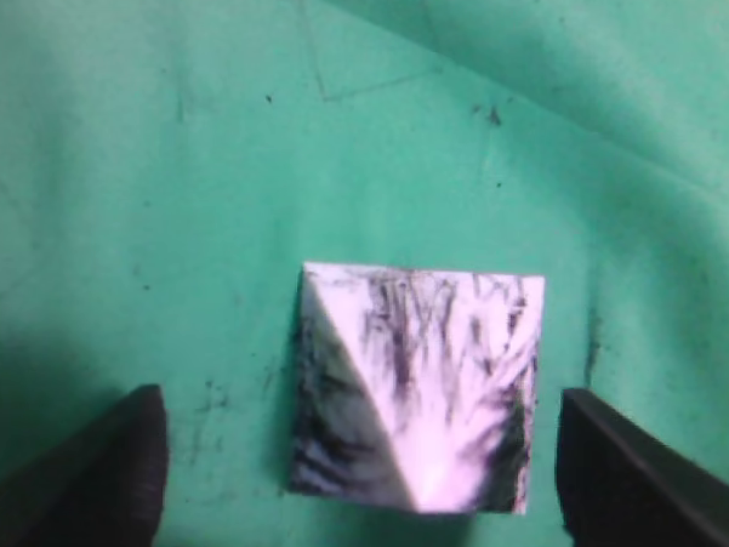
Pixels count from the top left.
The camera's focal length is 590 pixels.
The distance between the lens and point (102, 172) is 16.7 cm.
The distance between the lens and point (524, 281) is 15.8 cm.
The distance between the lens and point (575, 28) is 15.7 cm.
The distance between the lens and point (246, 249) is 16.6 cm.
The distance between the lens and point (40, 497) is 7.7 cm.
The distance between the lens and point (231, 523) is 17.3 cm.
